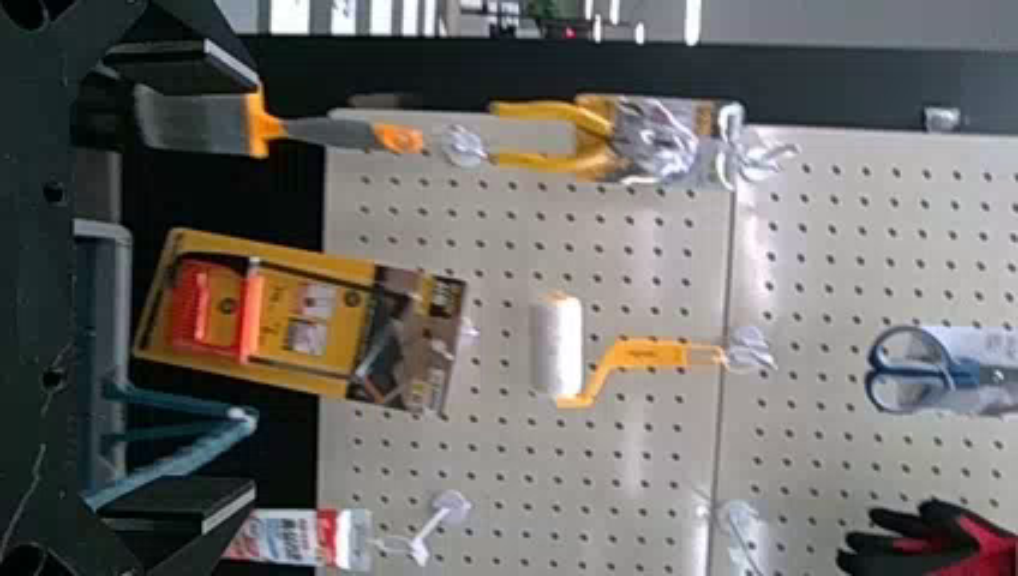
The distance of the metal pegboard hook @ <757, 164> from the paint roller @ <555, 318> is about 26.6 centimetres.
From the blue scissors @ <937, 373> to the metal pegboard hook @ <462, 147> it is 44.8 centimetres.
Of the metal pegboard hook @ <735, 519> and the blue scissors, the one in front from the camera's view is the blue scissors.
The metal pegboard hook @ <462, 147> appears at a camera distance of 49.5 centimetres.
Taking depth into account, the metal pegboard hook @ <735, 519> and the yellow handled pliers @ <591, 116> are 41.5 centimetres apart.
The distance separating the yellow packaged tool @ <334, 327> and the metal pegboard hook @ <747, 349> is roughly 38.9 centimetres.
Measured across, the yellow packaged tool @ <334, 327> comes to 11.6 centimetres.
